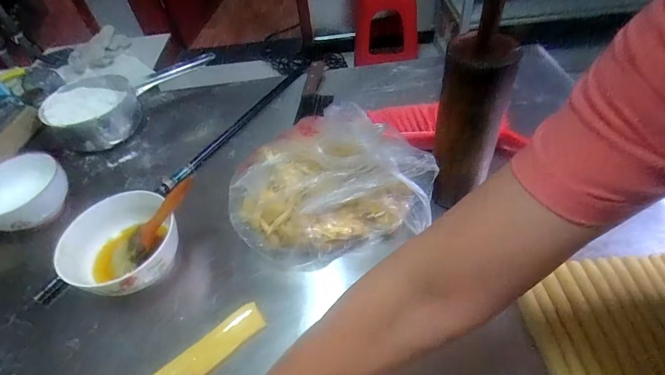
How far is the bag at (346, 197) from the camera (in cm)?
52.7
